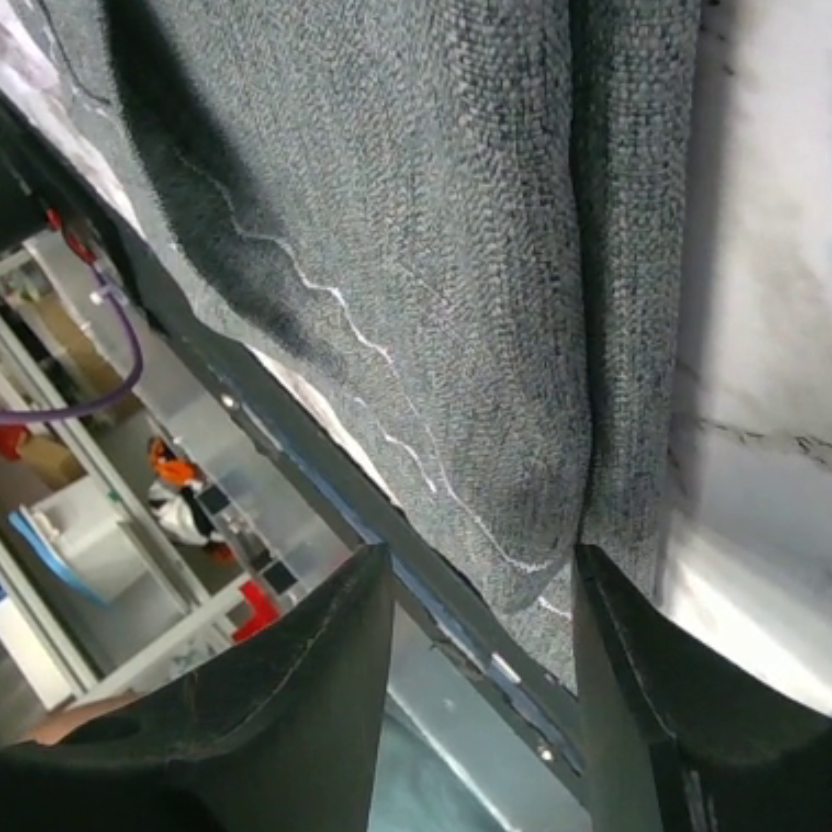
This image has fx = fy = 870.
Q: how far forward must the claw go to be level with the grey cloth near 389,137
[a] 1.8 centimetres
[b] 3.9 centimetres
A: b
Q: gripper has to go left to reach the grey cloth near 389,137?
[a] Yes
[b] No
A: a
